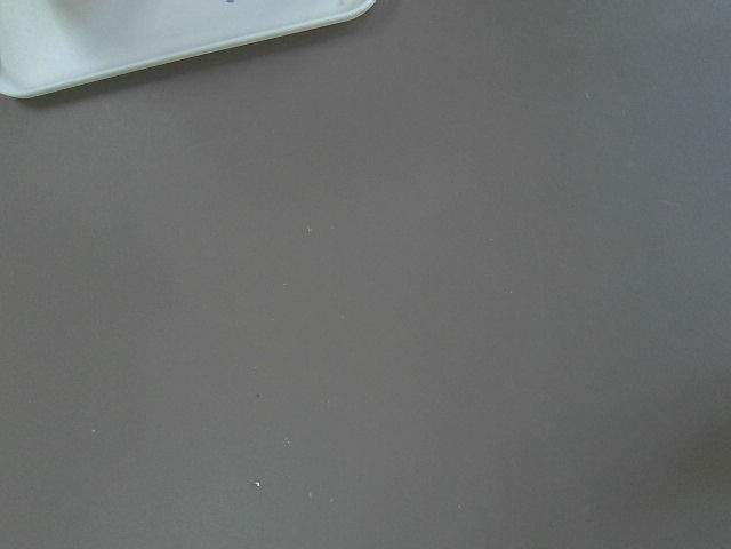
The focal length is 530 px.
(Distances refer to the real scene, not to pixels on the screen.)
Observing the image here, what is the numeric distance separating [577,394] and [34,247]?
399 millimetres

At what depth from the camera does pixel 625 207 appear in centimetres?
35.4

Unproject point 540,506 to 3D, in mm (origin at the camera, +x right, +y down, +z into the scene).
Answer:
(115, 151, 351)

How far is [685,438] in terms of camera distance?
344 mm

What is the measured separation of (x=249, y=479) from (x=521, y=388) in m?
0.197

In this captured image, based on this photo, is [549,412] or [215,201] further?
[215,201]

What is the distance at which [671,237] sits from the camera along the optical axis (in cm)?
35.1

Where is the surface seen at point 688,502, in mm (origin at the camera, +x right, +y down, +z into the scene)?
(209, 146, 342)

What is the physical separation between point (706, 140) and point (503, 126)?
133 millimetres

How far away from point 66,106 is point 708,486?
0.518 meters

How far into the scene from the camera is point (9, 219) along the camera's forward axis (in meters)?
0.394

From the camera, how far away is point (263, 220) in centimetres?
37.6

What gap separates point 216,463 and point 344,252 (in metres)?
0.173

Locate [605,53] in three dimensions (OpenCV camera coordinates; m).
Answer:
(0.163, -0.152, 0.359)

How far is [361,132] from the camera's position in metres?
0.372

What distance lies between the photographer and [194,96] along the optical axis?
385mm

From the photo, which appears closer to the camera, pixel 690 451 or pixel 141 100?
pixel 690 451

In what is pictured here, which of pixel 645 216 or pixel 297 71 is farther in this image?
pixel 297 71

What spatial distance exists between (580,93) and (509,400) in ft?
0.699

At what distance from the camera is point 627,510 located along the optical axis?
1.134 ft

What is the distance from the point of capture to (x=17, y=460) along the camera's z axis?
38.5cm
